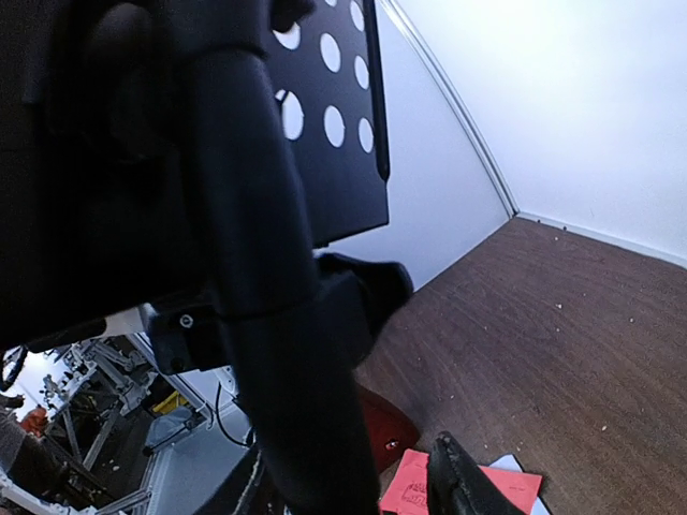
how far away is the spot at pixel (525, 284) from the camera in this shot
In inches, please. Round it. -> 25 inches
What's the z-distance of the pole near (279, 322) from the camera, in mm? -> 56 millimeters
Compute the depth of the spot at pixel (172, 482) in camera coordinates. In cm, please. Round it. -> 73 centimeters
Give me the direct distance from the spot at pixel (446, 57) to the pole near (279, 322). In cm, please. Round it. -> 89 centimeters
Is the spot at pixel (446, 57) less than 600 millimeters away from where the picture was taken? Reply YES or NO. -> NO
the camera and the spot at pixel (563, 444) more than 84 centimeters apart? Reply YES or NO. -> NO
